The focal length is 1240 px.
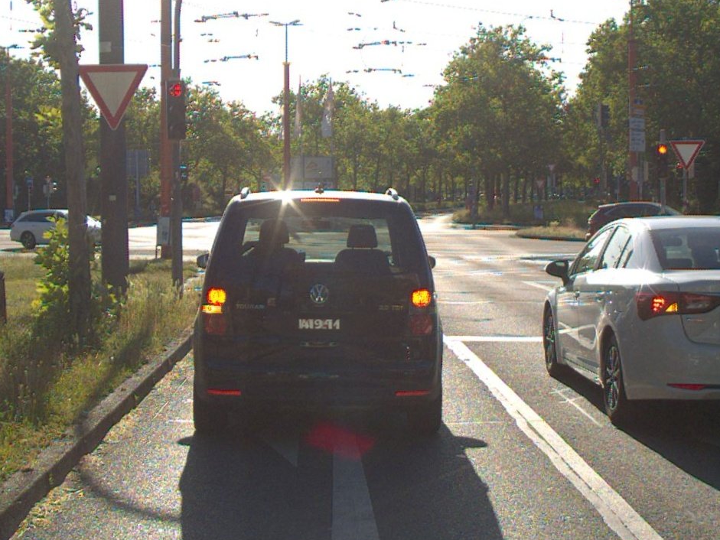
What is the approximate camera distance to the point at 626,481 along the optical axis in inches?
281

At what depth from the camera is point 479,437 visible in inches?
336

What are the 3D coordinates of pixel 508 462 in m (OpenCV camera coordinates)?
(0.90, 1.12, 7.61)

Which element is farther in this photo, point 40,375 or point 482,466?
point 40,375

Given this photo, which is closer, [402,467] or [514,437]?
[402,467]

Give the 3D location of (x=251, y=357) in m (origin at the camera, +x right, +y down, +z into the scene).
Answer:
(-0.70, 0.54, 8.01)

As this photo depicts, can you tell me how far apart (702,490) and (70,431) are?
376cm

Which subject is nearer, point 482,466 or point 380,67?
point 482,466

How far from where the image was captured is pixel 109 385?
31.4ft

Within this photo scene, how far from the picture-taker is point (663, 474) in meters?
7.44

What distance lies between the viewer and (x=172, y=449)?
26.0ft

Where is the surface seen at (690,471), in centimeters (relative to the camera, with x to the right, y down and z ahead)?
(198, 115, 753)

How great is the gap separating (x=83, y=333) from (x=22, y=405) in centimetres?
376

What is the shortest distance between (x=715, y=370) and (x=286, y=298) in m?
2.85

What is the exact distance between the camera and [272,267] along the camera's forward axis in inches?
378

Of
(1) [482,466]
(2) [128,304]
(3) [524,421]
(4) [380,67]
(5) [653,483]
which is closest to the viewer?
(5) [653,483]

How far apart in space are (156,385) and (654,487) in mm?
4850

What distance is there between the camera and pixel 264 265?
31.9ft

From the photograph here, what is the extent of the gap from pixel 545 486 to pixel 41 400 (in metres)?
3.54

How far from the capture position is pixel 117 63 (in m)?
14.3

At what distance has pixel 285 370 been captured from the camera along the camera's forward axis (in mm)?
8021

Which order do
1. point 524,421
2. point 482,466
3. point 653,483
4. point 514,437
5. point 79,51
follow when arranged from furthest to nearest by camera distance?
point 79,51 → point 524,421 → point 514,437 → point 482,466 → point 653,483

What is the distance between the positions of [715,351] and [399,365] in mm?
2089
